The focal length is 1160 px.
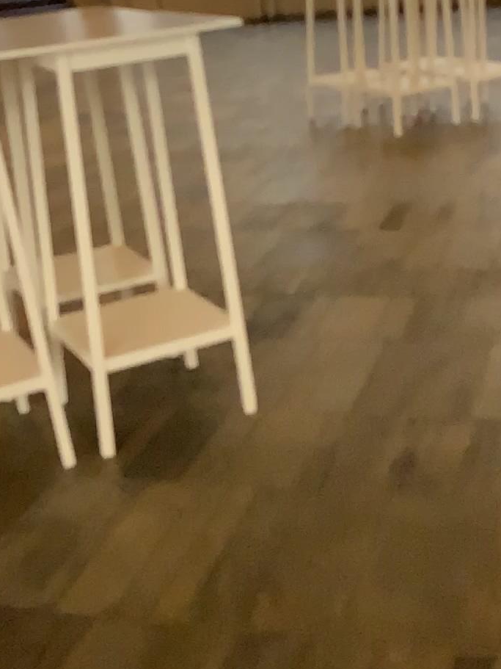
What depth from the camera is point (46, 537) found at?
2951 mm

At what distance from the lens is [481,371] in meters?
3.67

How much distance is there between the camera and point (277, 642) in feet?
8.11

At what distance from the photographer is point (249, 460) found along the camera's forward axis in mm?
3252

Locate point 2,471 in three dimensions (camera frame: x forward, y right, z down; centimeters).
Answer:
(330, -69, 38)

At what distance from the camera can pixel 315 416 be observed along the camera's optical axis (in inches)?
137

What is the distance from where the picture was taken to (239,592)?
2.66 m

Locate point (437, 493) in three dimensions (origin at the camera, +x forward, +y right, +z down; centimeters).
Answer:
(298, 48, 40)

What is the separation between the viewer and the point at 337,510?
116 inches

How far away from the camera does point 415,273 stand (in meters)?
4.65

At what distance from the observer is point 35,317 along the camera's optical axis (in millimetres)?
3476
